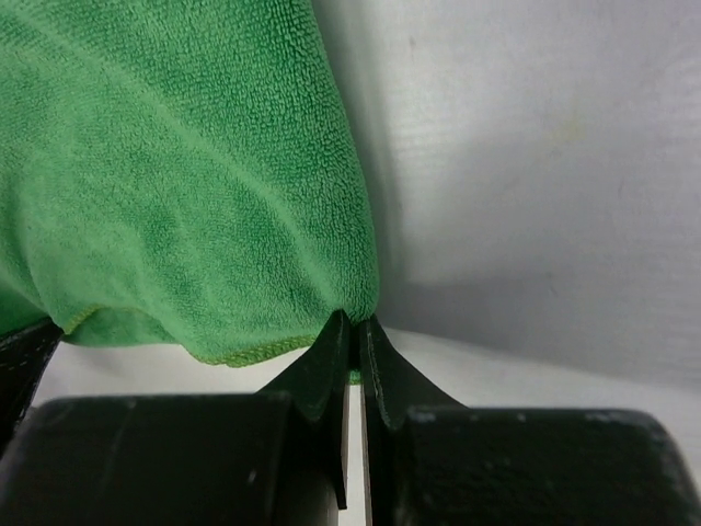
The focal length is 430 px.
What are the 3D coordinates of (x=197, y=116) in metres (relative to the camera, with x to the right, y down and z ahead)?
(-0.052, -0.049, 0.138)

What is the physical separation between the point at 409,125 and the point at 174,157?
0.092 meters

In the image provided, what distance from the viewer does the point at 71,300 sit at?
0.787 feet

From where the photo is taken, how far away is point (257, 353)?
0.636 ft

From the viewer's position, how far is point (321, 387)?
8.2 cm

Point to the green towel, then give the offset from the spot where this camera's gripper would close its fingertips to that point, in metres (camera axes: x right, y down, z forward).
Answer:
(165, 197), offset (-0.075, -0.046, 0.020)

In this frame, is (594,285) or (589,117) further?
(594,285)

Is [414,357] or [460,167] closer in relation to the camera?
[460,167]

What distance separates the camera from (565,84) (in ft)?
0.296

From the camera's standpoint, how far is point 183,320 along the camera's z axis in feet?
0.654

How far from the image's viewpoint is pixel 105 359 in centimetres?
29.7

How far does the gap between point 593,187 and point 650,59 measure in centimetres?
2.8

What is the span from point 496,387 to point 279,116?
114 mm

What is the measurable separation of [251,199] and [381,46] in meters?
0.074

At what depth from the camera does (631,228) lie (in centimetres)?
10.1

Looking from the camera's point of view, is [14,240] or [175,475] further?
[14,240]

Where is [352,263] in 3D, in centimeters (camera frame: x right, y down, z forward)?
(-0.2, -0.2, 14.5)

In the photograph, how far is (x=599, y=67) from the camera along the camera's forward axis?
8.6 cm
